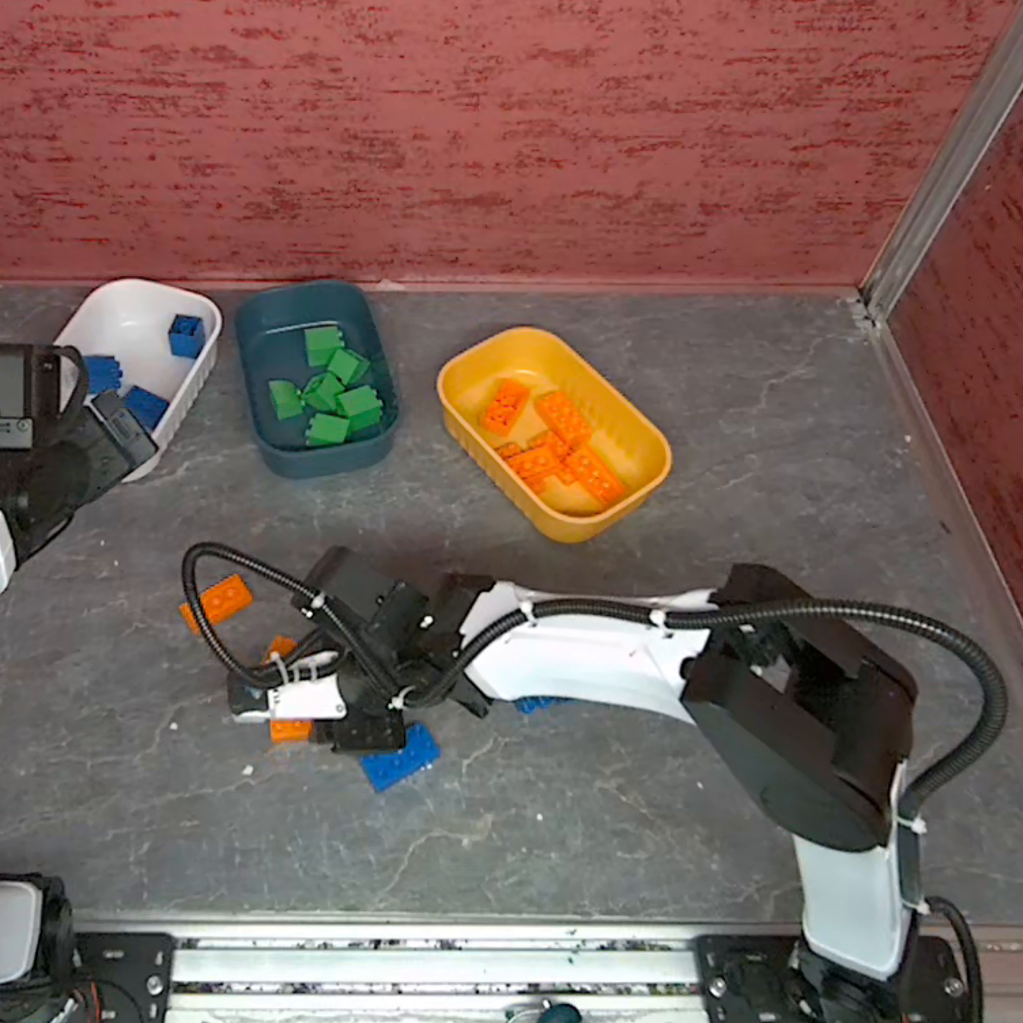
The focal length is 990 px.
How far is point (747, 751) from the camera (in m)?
0.502
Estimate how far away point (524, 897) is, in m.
0.806
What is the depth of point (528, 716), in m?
0.899
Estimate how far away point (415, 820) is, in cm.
84.6
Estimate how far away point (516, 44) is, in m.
0.997
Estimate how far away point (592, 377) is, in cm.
107.9
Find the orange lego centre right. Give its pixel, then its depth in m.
(542, 472), 1.045 m
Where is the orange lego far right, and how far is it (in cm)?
(574, 427), 108.0 cm
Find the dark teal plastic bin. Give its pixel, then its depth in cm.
(324, 399), 110.4 cm
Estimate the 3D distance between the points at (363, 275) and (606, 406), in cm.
36.7
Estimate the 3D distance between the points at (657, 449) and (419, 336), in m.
0.324
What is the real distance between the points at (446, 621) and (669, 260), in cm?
73.2
